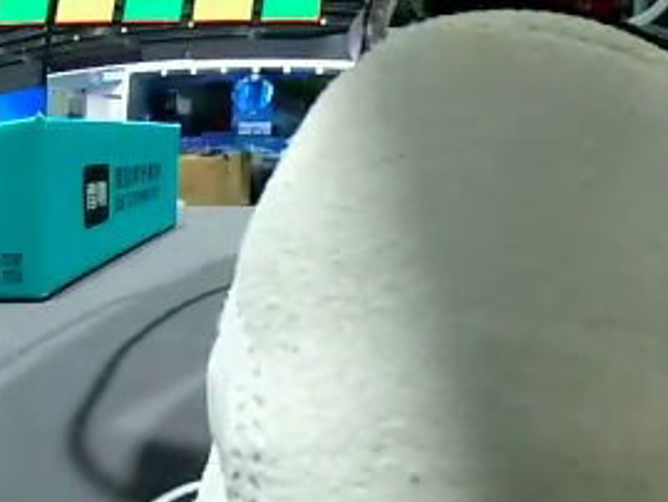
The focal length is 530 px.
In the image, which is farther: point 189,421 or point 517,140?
point 189,421

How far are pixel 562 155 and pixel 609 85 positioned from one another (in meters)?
0.011

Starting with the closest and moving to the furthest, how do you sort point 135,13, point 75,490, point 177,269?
point 75,490 → point 177,269 → point 135,13

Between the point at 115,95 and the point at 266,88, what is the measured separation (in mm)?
1745

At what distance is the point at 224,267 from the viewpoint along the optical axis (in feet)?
1.634

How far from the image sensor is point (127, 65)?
17.553ft

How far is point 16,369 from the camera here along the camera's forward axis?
25.6 cm

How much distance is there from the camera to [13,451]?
0.179 m

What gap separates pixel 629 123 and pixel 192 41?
20.065 feet

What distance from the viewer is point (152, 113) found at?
5.353m

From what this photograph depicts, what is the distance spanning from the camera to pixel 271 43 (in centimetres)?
553.5

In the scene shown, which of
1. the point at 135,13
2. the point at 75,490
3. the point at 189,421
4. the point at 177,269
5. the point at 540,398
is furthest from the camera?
the point at 135,13

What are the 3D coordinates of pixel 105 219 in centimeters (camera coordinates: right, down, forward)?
(-22.7, -3.8, 48.8)

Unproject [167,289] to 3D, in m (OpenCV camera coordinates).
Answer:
(-0.136, 0.027, 0.414)

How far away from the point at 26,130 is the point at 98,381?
0.727ft

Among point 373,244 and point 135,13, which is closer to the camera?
point 373,244

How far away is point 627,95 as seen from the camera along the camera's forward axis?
49 mm

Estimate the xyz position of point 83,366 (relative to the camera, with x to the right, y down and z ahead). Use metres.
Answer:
(-0.141, 0.056, 0.263)

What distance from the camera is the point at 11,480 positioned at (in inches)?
6.28

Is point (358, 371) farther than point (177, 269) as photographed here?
No

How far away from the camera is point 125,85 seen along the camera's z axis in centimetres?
534.0

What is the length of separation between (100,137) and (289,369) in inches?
18.90

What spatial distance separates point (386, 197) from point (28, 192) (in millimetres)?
395
